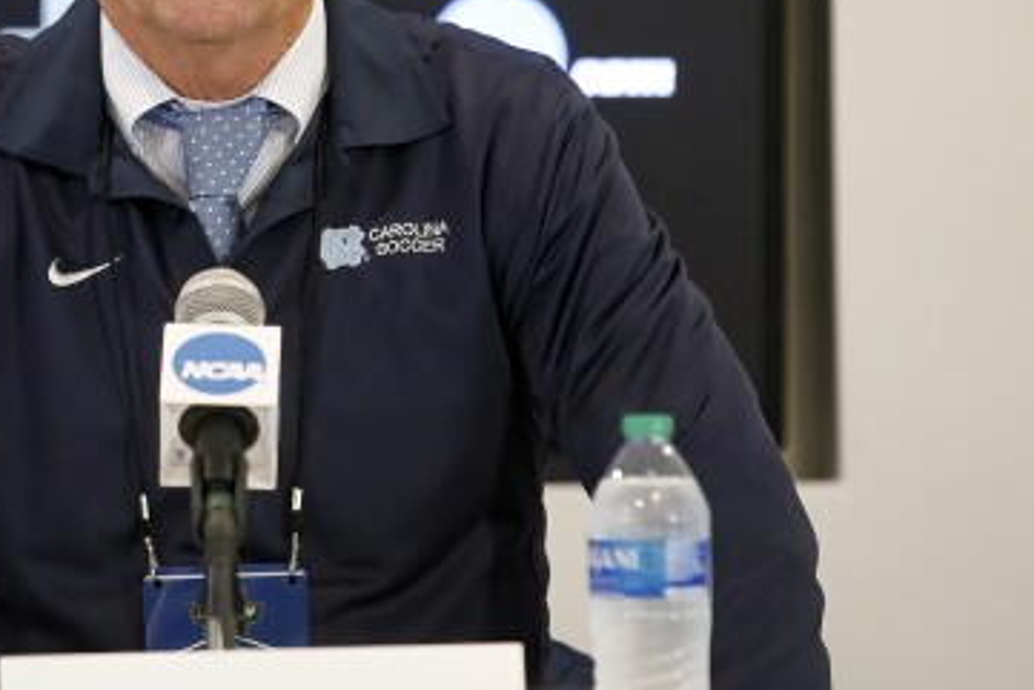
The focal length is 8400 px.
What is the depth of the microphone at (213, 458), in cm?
442.9
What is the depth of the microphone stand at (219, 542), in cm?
439.5
